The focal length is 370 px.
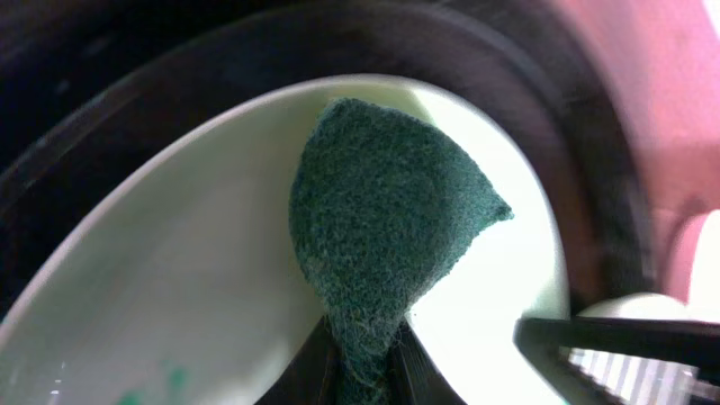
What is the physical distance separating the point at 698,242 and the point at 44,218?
475 millimetres

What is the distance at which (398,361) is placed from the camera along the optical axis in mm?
68

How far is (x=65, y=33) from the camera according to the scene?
76 mm

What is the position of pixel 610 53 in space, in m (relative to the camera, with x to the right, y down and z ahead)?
(0.158, -0.096, 0.231)

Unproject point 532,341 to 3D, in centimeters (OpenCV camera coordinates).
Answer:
(7.6, 6.2, 16.2)

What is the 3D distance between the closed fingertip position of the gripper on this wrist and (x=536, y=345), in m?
0.106

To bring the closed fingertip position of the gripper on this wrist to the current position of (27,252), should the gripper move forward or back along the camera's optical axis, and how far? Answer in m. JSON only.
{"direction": "back", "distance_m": 0.022}

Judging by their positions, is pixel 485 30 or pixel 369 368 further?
pixel 485 30

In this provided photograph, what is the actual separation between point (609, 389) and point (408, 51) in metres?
0.150

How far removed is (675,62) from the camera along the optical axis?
1.000ft

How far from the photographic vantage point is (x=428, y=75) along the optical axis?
138 millimetres

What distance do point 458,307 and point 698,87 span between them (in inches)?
14.58

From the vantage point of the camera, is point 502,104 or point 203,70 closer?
point 203,70

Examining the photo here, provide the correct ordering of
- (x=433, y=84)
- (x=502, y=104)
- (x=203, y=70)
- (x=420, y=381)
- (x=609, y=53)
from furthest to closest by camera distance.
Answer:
(x=609, y=53) > (x=502, y=104) > (x=433, y=84) > (x=203, y=70) > (x=420, y=381)

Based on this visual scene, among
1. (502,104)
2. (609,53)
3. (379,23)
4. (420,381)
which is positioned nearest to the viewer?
(420,381)

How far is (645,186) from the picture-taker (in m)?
0.273

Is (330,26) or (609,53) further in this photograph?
(609,53)

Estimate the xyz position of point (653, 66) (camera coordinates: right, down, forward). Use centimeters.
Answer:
(22.2, -10.4, 27.6)

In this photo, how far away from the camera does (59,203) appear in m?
0.076

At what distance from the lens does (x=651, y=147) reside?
28.0 centimetres

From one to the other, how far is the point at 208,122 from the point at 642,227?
1.018 ft

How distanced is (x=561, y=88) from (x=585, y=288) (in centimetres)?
11.9

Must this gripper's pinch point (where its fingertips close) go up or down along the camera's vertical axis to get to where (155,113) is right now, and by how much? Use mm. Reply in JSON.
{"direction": "up", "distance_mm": 55}

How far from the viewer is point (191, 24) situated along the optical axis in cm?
8.9

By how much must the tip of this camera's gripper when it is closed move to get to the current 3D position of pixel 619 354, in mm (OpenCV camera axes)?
(98, 24, 42)

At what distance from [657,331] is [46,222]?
181mm

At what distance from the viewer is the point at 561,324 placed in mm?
154
